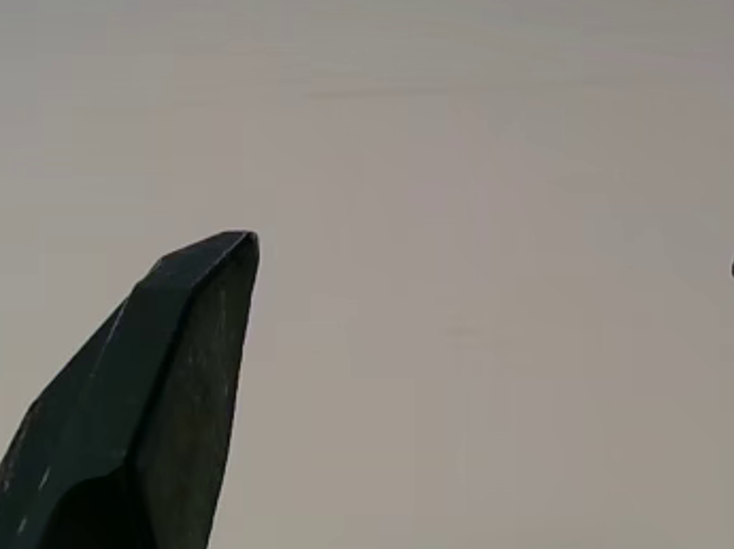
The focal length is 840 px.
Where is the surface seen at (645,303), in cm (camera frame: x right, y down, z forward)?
(9.7, 1.0, 28.5)

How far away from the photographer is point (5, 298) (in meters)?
0.361

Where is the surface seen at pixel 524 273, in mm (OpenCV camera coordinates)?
(59, -1, 312)

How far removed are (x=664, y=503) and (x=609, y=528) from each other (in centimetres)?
1.7

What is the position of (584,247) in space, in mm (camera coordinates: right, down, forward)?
(84, -10, 320)

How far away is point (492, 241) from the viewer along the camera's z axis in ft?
1.093

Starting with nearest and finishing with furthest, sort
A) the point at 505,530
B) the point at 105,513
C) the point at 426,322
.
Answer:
the point at 105,513
the point at 505,530
the point at 426,322

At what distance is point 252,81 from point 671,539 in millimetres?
394

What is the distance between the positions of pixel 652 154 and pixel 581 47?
0.475 feet

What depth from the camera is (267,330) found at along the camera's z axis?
1.019ft

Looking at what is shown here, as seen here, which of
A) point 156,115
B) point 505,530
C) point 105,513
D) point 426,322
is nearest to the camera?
point 105,513

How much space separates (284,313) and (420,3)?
36.1cm

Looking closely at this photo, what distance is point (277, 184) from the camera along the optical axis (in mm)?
405

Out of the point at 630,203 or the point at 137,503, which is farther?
the point at 630,203

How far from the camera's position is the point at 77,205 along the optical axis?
42.4 centimetres

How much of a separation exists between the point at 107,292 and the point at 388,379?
138mm

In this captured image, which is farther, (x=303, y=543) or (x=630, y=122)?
(x=630, y=122)

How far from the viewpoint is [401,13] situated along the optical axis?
0.588m

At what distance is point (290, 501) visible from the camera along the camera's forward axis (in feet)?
0.795

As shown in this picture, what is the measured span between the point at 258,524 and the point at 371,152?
22.4 cm

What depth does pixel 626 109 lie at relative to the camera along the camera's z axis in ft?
1.347

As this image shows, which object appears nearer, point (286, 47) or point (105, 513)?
point (105, 513)

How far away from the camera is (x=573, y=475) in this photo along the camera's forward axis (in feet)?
0.757
